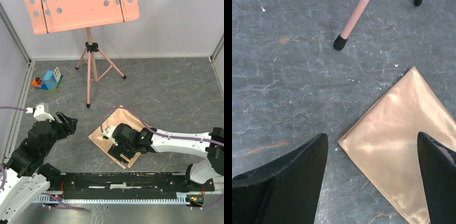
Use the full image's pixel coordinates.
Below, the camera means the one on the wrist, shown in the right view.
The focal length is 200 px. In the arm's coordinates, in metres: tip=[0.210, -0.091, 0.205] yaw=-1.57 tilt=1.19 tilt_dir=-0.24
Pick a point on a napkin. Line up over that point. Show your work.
Napkin: at (402, 135)
Spot straight below the gripper: (308, 151)
Offset right in the image: about 0.187 m
Offset up in the image: about 0.036 m
Image right, in the arm's axes = (cos(yaw), sin(yaw)) = (cos(-1.57), sin(-1.57)) = (0.001, -1.000)
Image up, in the arm's axes = (-sin(yaw), cos(yaw)) = (1.000, 0.001)
Move = offset right * image right + offset up * image up = 0.187 * (0.001, -1.000) + 0.036 * (1.000, 0.001) = (0.036, -0.187) m
New position = tip + move = (0.210, -0.091) + (0.036, -0.187) = (0.246, -0.278) m
Distance to move = sqrt(0.036^2 + (-0.187)^2) = 0.190 m
Already lined up (within 0.02 m)? 0.190 >= 0.02, so no
